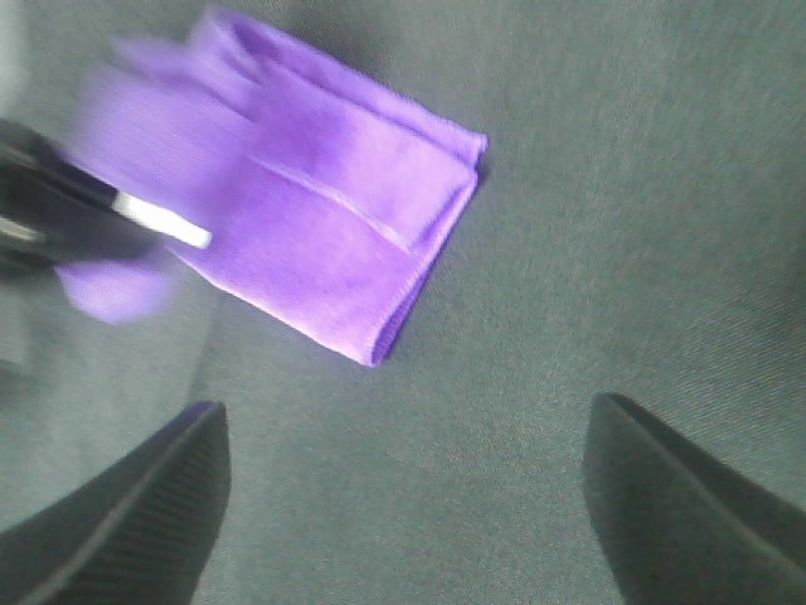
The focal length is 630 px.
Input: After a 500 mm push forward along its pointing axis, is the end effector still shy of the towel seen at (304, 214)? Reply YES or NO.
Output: NO
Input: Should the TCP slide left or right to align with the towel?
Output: Left
